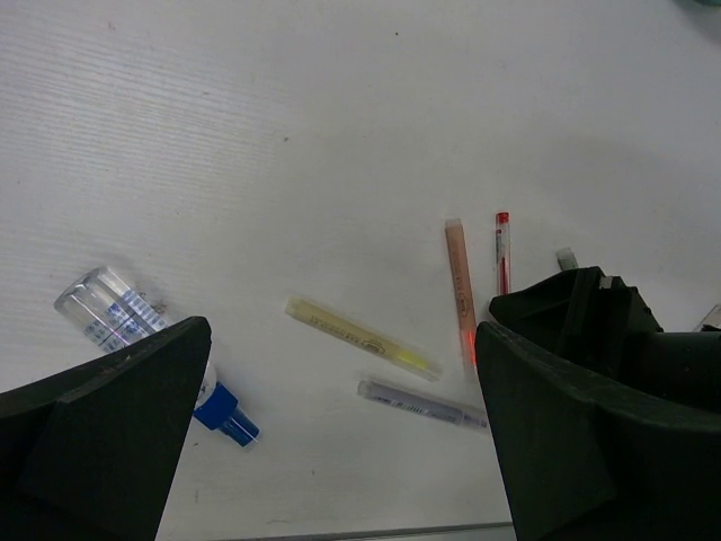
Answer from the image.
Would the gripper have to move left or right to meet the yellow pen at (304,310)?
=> left
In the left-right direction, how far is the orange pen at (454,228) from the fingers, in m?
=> right by 0.076
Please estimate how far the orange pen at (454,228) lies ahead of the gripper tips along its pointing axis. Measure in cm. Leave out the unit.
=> 14.7
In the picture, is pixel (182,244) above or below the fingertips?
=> Above.
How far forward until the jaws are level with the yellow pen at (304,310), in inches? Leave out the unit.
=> 3.1
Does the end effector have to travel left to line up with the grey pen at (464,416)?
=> No.
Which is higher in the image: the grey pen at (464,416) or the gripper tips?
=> The gripper tips.
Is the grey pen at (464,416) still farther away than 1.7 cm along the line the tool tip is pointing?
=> Yes.
